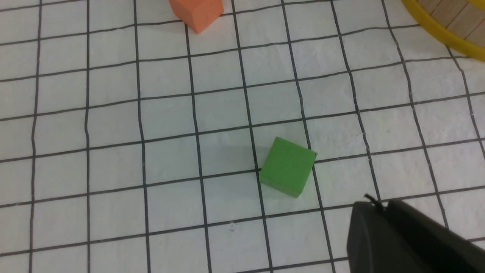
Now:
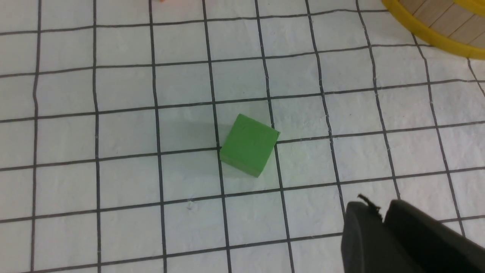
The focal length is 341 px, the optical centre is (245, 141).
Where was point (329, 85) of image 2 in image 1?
[363, 102]
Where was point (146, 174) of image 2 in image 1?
[189, 198]
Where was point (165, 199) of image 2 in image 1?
[208, 222]
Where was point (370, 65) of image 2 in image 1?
[405, 80]
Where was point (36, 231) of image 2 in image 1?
[92, 255]
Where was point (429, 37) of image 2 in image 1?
[465, 49]
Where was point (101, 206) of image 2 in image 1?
[150, 230]
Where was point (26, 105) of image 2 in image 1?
[79, 138]
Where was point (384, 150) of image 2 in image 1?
[425, 166]
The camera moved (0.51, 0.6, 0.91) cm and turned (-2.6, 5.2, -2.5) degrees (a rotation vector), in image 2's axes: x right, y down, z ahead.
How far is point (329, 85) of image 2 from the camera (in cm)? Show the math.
Same point in image 1: (363, 102)
Lens distortion: small
Without the rotation = (363, 102) rotated by (2.6, -5.2, 2.5) degrees = (332, 92)
Shift in y = 92 - 85 = 7 px, too small to triangulate
Depth ≈ 31.2 cm
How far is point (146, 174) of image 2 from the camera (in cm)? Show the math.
Same point in image 1: (189, 198)
Lens distortion: small
Without the rotation = (189, 198) rotated by (2.6, -5.2, 2.5) degrees = (155, 180)
Shift in x = 155 - 146 = 9 px, too small to triangulate
Depth ≈ 27.5 cm
